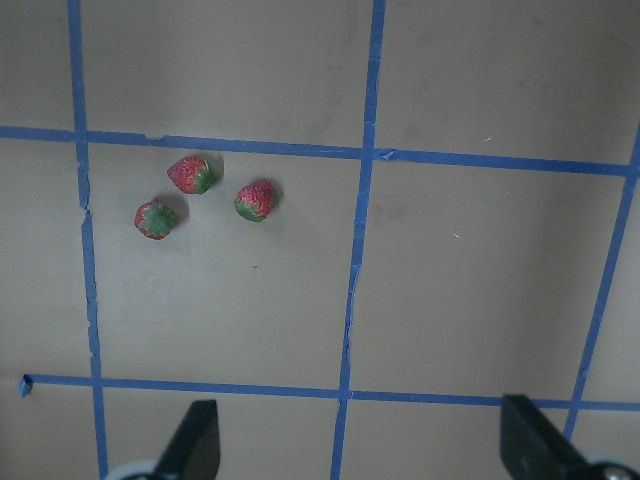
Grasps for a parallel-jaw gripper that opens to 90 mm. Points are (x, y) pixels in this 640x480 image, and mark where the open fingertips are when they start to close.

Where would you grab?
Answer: [[139, 191], [178, 241]]

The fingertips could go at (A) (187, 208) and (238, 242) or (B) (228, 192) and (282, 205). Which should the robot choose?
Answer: B

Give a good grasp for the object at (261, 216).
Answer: [[230, 181], [281, 214]]

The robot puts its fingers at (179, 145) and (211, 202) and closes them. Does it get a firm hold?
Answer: Yes

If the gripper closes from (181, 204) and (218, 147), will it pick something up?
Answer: Yes

